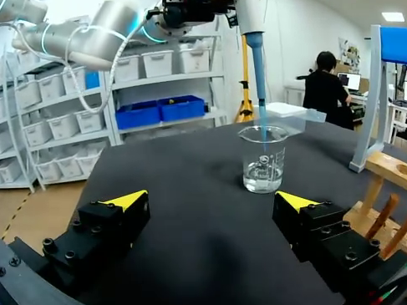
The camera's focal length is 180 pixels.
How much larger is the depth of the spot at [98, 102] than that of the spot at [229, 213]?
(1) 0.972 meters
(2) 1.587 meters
(2) 1.587 meters
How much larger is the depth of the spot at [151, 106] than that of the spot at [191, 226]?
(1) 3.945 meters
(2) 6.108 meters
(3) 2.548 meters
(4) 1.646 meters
(4) 1.646 meters
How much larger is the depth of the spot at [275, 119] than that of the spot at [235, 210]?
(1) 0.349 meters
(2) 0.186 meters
(2) 0.186 meters
